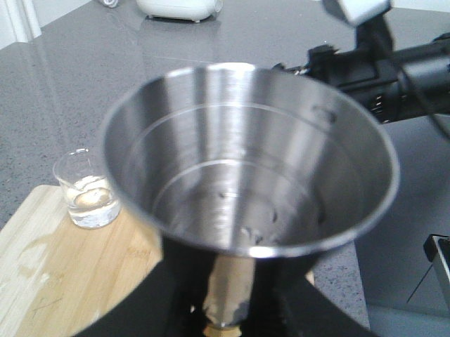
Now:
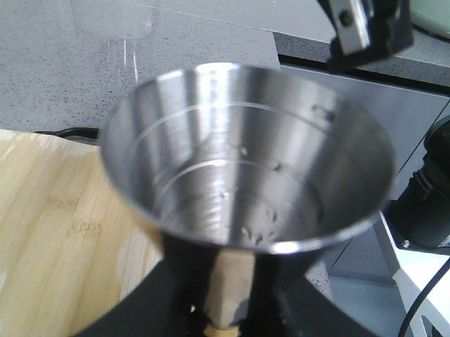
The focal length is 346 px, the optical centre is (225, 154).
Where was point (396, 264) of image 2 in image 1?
out of view
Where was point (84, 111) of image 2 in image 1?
hidden
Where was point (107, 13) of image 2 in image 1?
hidden
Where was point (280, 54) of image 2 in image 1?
hidden
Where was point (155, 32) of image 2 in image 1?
hidden
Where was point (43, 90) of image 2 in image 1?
hidden
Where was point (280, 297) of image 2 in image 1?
on the gripper
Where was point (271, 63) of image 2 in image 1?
hidden
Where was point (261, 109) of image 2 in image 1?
moved
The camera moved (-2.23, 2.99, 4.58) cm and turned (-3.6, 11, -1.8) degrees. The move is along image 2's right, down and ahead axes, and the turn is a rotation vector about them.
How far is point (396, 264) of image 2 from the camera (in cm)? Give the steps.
In image 1: out of view, so can't triangulate
Estimated depth ~ 42.4 cm
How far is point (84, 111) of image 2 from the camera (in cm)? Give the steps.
In image 1: hidden, so can't triangulate
Estimated depth ~ 35.5 cm
